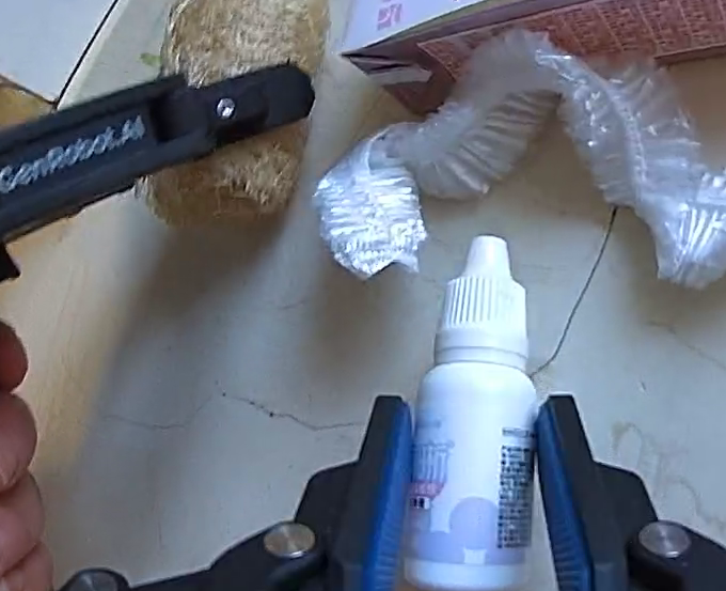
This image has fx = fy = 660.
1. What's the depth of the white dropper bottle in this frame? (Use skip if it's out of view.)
Somewhere near 11.2 centimetres.
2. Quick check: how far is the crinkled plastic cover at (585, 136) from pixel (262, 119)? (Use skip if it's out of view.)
That's roughly 8.8 centimetres.
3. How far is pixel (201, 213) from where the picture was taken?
Somewhere near 19.7 centimetres.
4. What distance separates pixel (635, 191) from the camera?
It's about 13.2 centimetres away.
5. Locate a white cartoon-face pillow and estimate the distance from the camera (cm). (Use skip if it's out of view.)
skip
